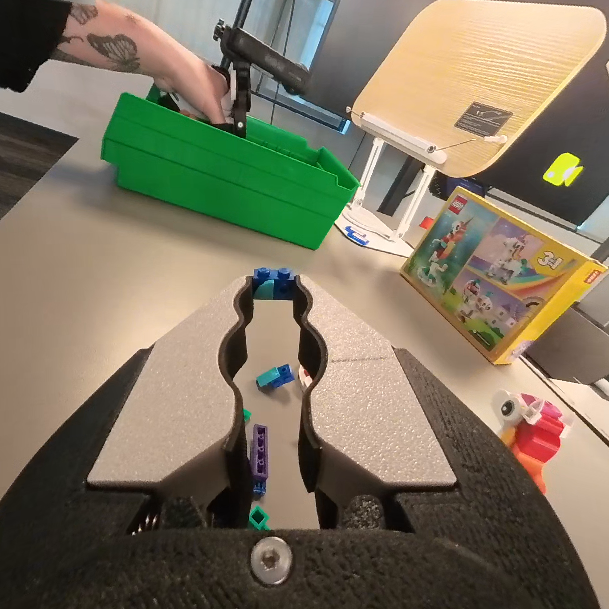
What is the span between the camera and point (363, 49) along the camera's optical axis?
1.375 metres

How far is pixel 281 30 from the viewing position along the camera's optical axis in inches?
97.62

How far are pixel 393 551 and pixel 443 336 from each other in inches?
16.68

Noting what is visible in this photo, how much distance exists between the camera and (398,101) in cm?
65.4

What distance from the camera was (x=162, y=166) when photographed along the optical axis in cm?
39.4

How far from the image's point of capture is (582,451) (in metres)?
0.360

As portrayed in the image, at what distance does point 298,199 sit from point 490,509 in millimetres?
419

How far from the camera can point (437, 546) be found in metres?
0.053

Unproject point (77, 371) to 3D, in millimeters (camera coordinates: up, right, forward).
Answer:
(-39, -131, 194)

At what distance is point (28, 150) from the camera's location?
2047 mm

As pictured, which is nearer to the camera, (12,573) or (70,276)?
(12,573)

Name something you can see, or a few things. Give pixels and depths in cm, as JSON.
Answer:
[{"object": "green bin", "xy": [226, 180], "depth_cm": 41.7}]

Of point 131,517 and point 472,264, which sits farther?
point 472,264

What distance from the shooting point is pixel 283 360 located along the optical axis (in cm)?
28.1

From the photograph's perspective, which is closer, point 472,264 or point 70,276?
point 70,276

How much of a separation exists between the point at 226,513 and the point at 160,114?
0.370 meters

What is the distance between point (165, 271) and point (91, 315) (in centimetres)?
8.9

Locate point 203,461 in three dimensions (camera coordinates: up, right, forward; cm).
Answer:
(-3.0, -1.9, 6.6)
